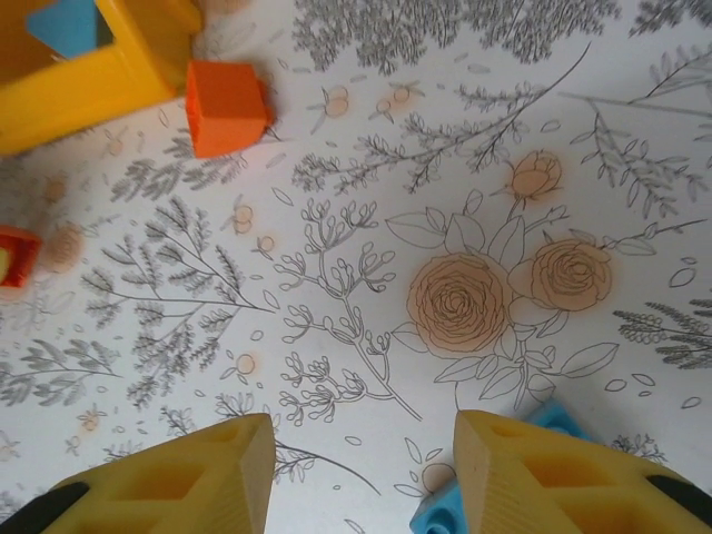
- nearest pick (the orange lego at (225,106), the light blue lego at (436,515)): the light blue lego
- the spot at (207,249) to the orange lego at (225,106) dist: 67 mm
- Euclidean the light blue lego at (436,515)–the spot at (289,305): 99 mm
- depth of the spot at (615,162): 156 mm
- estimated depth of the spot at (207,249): 210 mm
